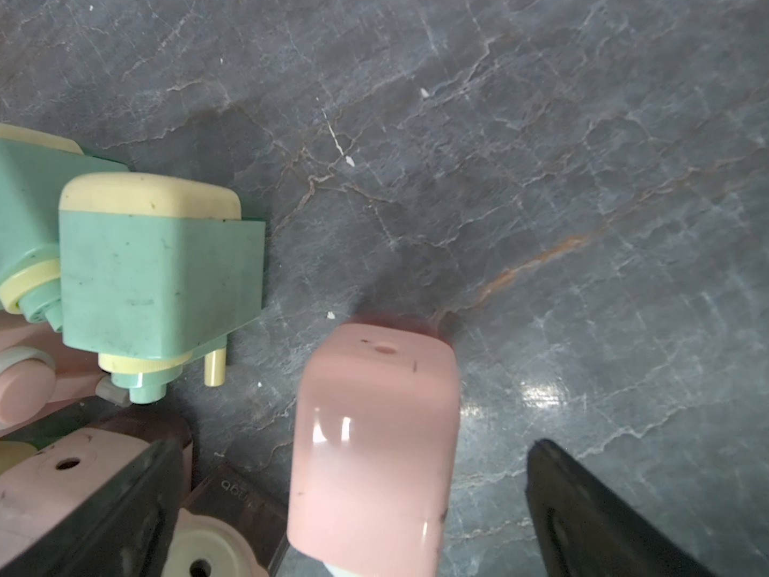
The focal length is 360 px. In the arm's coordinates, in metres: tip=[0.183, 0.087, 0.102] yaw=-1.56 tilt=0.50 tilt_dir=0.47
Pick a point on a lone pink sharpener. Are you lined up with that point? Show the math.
Lone pink sharpener: at (374, 434)
Where the gripper would land: (367, 428)
Offset right in the image ≈ 0.002 m
Offset up in the image ≈ -0.002 m
Image right, in the arm's axes = (cos(yaw), sin(yaw)) = (cos(-1.56), sin(-1.56)) = (0.011, -1.000)
Image up, in the arm's axes = (-sin(yaw), cos(yaw)) = (1.000, 0.011)
Move = offset right * image right + offset up * image up = 0.002 * (0.011, -1.000) + (-0.002) * (1.000, 0.011) = (-0.002, -0.002) m
Goal = tip + move = (0.183, 0.087) + (-0.002, -0.002) = (0.181, 0.085) m
Distance to move = sqrt((-0.002)^2 + (-0.002)^2) = 0.003 m
Lined up (within 0.02 m)? 0.003 < 0.02, so yes
